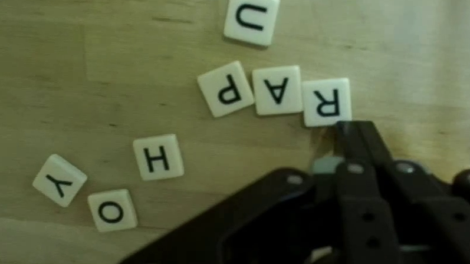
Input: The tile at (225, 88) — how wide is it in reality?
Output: I'd say 1.9 centimeters.
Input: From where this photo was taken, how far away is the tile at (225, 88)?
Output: That's 17.3 centimeters.
